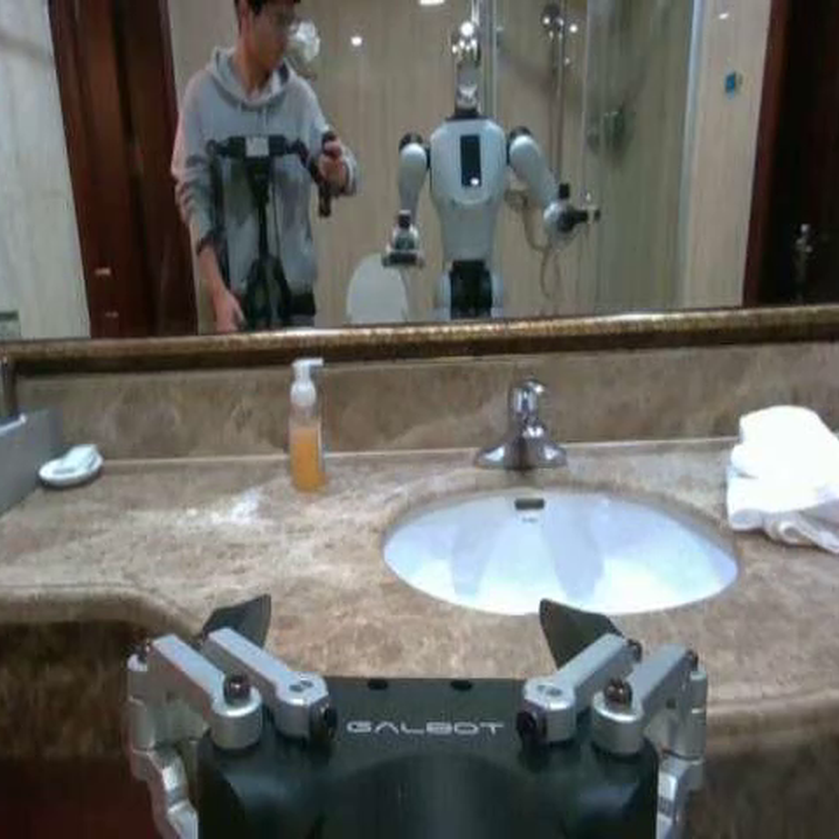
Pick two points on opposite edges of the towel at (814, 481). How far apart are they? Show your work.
Real size ≈ 11.7 cm
Endpoints: (801, 543), (827, 427)
Size in the image = √((827 - 801)² + (543 - 427)²) = 119 px
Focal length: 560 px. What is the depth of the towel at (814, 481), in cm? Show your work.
Distance = focal length × real size / size in the image = 560 × 11.7 / 119 = 55.1 cm
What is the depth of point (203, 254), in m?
1.421
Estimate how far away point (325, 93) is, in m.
2.522
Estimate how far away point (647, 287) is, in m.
2.371
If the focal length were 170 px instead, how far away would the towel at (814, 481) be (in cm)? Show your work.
Distance = focal length × real size / size in the image = 170 × 11.7 / 119 = 16.7 cm
